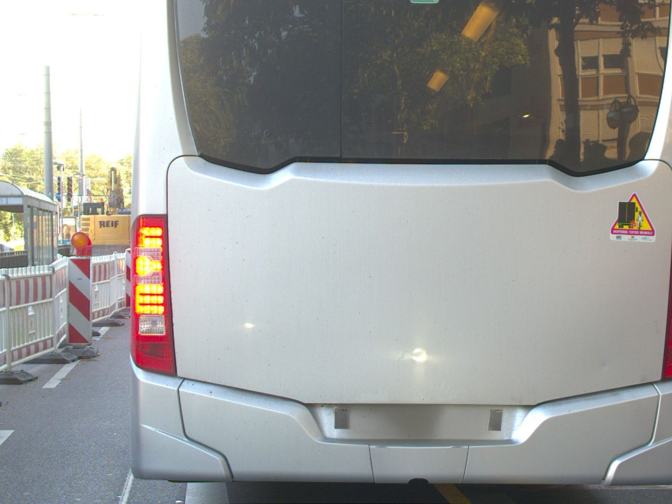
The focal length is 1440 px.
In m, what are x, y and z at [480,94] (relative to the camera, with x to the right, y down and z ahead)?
(0.61, -0.66, 6.05)

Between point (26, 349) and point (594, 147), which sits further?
point (26, 349)

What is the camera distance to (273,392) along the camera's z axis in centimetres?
610

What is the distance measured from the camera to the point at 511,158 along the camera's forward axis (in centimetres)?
607

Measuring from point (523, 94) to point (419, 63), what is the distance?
17.9 inches

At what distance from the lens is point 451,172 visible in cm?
606

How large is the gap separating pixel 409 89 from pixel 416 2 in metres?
0.36

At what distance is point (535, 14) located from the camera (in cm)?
604

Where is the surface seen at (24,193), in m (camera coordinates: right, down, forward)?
(-9.95, -1.86, 45.97)

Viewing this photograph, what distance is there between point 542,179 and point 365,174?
2.46 ft

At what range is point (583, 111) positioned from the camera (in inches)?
240

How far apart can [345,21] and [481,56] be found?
1.92 ft

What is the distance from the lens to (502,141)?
6054 millimetres

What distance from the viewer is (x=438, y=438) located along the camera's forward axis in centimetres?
607

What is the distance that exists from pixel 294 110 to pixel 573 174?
1214 mm

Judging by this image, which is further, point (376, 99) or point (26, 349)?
point (26, 349)

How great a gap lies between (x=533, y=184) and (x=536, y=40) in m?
0.60

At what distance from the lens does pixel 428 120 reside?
6.04m

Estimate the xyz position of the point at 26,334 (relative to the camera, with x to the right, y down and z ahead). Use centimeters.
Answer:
(-312, 83, 1452)

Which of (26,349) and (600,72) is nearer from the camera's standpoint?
(600,72)

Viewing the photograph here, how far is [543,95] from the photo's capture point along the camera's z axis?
19.8 feet
